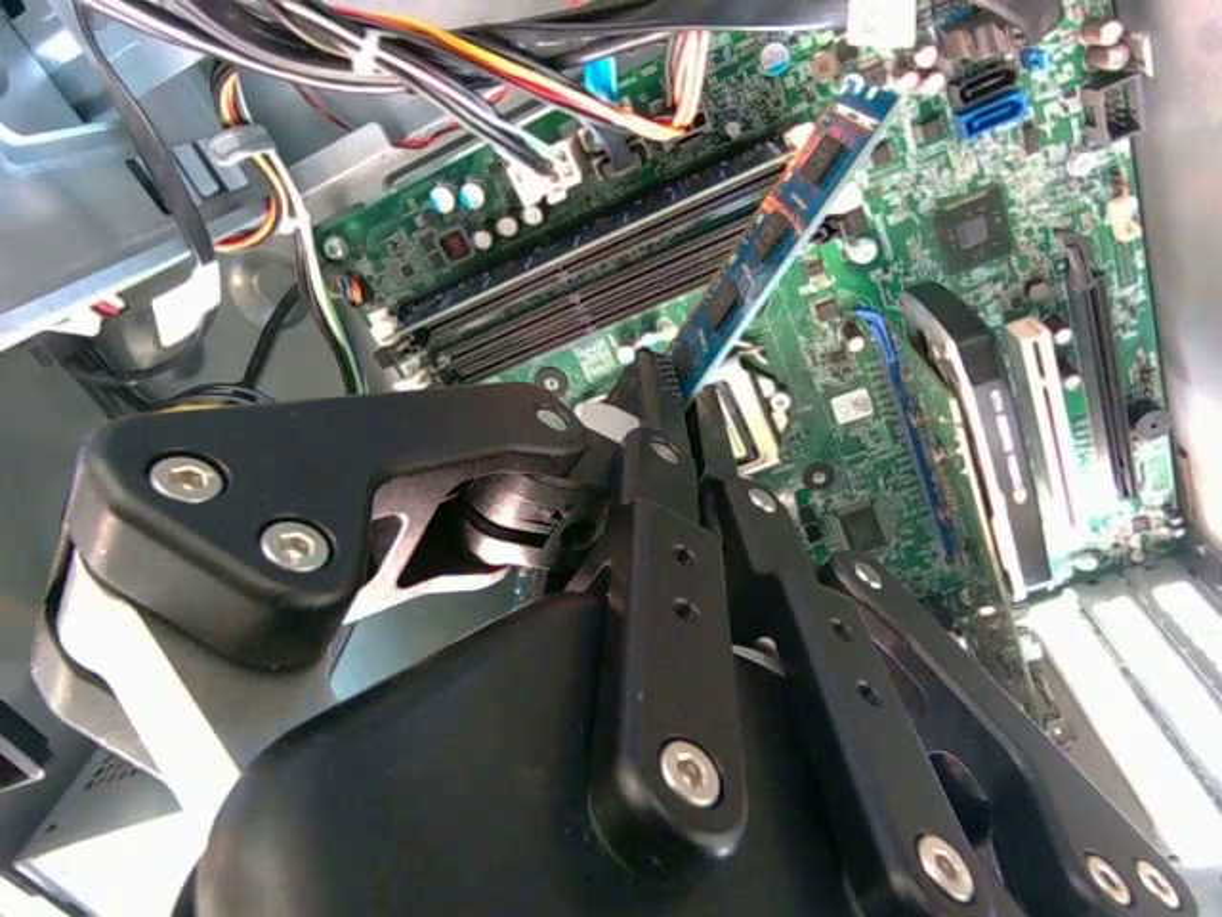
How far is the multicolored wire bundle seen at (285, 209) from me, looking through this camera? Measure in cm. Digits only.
22.7

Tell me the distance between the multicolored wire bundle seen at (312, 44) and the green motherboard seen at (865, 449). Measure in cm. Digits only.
21.6

